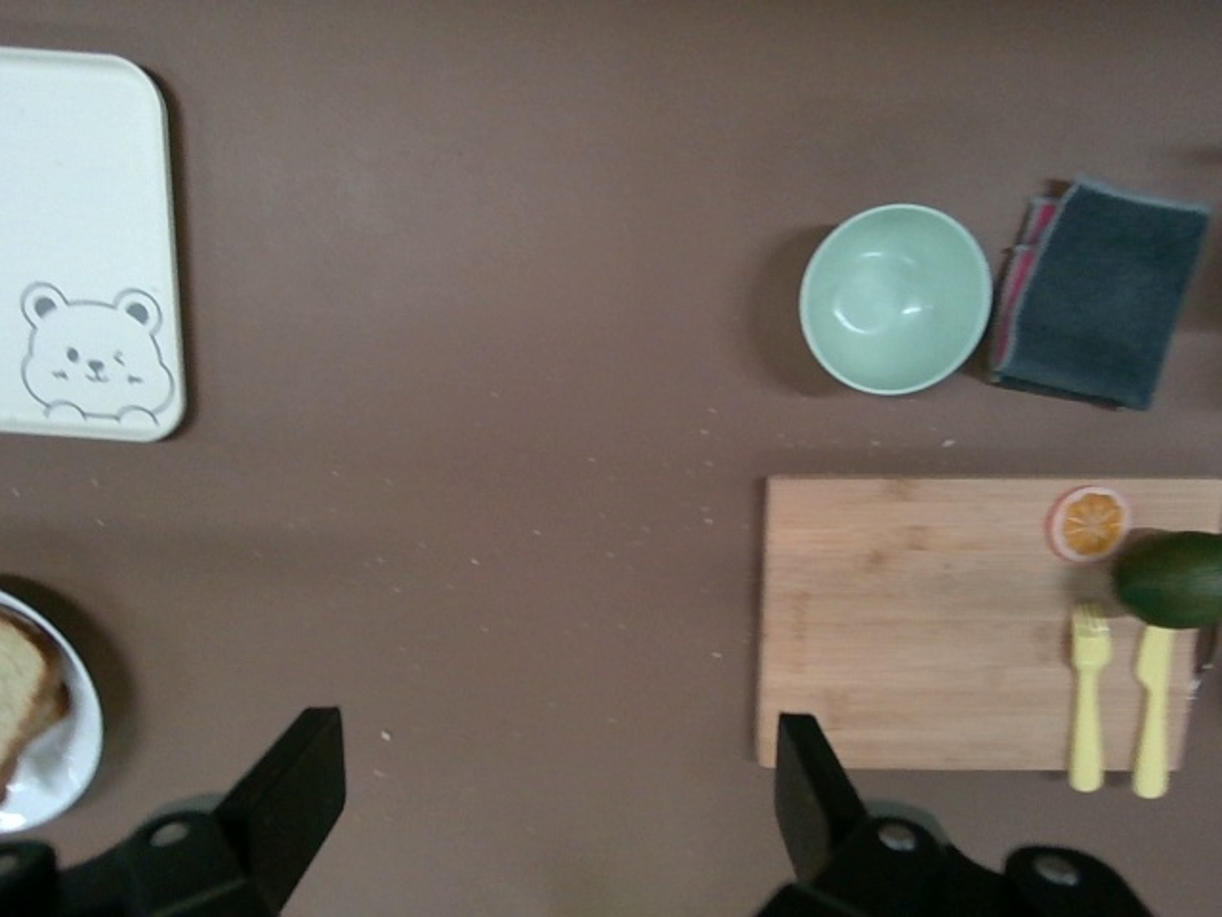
[request] will need to grip the pale green bowl, how wide is it
Answer in a sentence.
[reply] Width-wise, the pale green bowl comes in at 4.6 in.
[request] What's the depth of the pale green bowl in this frame? Answer in a sentence.
[reply] The distance between the camera and the pale green bowl comes out to 19.8 in.
[request] What is the Euclidean distance between the bread slice @ [31, 679] and the plate @ [52, 774]? Answer in a sentence.
[reply] From the bread slice @ [31, 679] to the plate @ [52, 774] it is 4.0 in.
